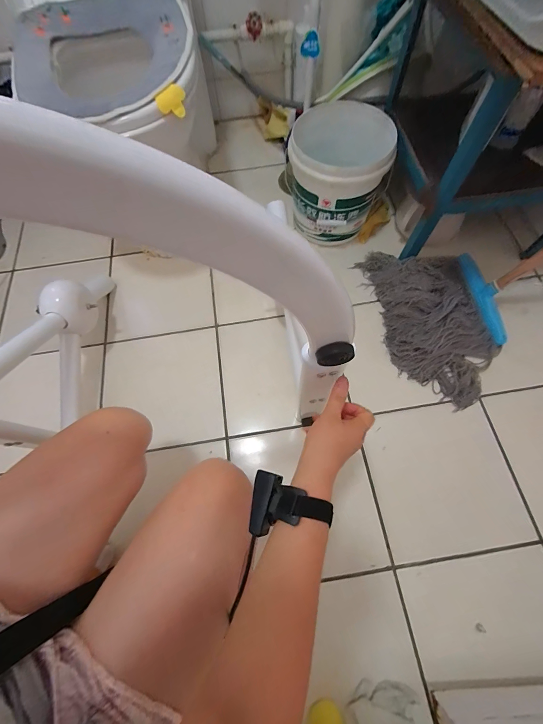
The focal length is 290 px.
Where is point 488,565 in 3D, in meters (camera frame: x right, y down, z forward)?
(0.437, 0.410, 0.594)

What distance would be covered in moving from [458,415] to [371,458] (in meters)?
0.236

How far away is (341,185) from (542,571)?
35.95 inches

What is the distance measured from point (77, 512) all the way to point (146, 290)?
0.657 meters

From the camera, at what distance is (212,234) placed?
0.154 meters

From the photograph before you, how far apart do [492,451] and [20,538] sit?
84.7 centimetres

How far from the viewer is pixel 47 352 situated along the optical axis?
814 millimetres

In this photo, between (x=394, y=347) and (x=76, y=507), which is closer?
(x=76, y=507)

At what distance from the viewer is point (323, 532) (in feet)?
0.966

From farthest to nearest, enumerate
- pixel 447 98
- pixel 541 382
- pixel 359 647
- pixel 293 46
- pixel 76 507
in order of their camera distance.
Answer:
pixel 293 46 → pixel 447 98 → pixel 541 382 → pixel 359 647 → pixel 76 507

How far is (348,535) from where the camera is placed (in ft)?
2.019

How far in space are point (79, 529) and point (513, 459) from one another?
84.6 centimetres

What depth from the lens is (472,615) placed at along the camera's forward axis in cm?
56.3

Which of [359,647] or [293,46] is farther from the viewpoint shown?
[293,46]

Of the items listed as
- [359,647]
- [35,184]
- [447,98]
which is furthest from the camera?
[447,98]

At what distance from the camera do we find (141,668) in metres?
0.288

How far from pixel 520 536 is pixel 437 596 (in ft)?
0.712

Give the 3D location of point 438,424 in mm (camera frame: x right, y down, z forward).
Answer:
(391, 147, 690)

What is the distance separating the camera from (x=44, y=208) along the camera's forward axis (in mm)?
127

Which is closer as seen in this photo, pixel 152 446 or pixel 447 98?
pixel 152 446

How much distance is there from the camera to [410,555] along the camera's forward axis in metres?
0.599

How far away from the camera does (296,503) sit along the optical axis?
30.9 centimetres

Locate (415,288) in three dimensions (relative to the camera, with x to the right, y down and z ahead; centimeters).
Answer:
(36.8, -18.8, 75.2)
